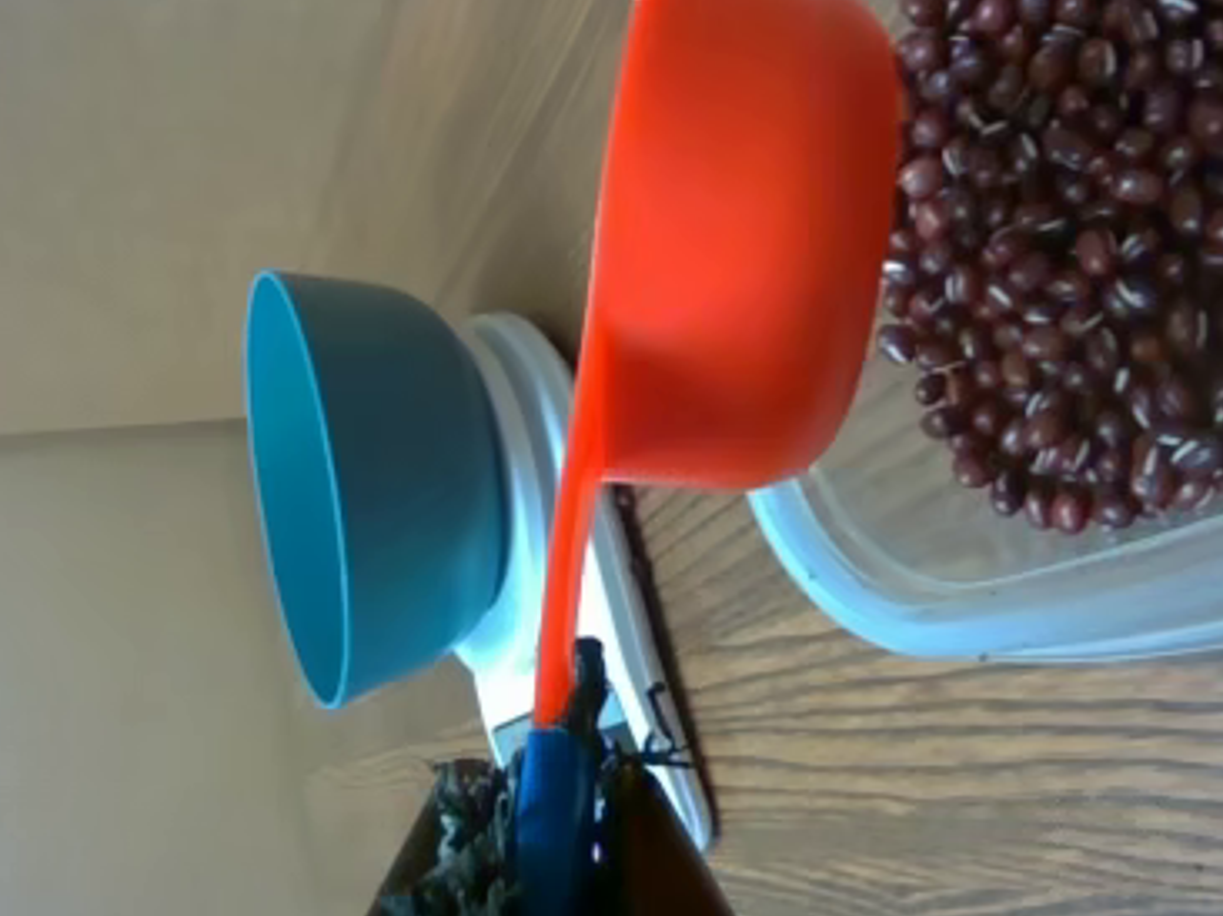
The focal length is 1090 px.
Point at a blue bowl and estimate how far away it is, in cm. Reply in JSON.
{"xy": [369, 406], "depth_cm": 34.8}
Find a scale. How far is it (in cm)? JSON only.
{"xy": [522, 372], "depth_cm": 39.8}
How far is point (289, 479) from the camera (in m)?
0.487
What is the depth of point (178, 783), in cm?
109.3
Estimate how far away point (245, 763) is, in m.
1.123
